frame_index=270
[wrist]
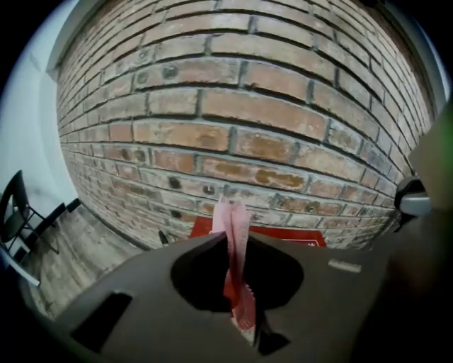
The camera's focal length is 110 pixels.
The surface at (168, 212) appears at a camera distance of 30.8 cm.
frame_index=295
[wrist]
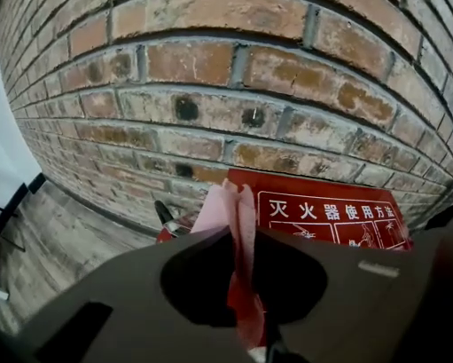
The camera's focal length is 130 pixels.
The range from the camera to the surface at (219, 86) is 13.1 cm.
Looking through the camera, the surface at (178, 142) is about 19.8 cm away.
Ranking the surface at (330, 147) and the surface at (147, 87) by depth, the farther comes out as the surface at (330, 147).
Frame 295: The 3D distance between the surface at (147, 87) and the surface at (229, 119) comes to 12.1 cm.
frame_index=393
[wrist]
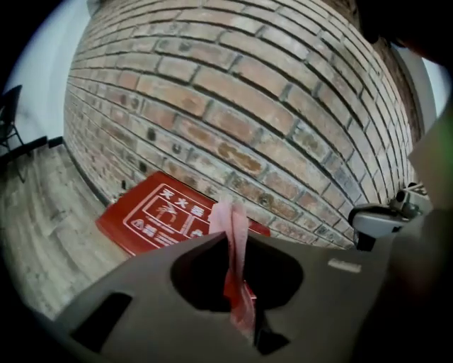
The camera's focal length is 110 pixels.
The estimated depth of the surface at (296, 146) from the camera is 21.6 cm.
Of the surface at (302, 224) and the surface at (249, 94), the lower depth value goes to the surface at (249, 94).
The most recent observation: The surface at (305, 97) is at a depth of 16.9 cm.
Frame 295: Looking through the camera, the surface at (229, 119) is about 16.0 cm away.
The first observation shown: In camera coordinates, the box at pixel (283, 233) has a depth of 24.0 cm.
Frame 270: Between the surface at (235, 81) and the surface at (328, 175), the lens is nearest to the surface at (235, 81).
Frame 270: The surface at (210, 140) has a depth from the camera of 19.5 cm.
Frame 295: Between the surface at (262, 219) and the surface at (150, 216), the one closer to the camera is the surface at (262, 219).
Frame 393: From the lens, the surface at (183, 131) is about 23.5 cm away.
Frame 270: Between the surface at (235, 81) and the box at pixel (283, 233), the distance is 34.3 cm.
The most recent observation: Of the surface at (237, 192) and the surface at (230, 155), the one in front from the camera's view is the surface at (230, 155).
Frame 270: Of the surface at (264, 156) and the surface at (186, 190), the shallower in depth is the surface at (264, 156).
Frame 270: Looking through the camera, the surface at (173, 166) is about 23.0 cm away.
